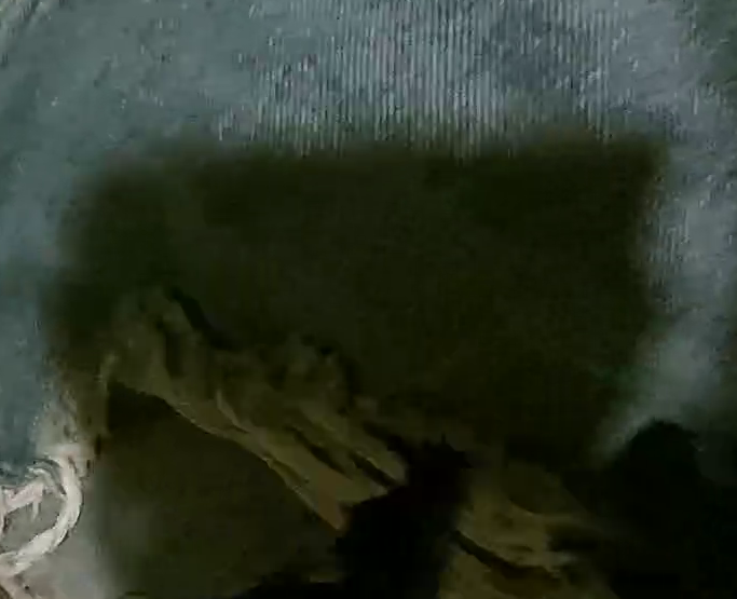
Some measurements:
**what depth is pixel (592,8) at
Answer in cm.**
approx. 11.2 cm

**Depth check: which is nearer the camera, pixel (554,340) or pixel (680,52)?**
pixel (680,52)

**Is it pixel (561,348) or pixel (637,40) that's closer to the camera?**
pixel (637,40)

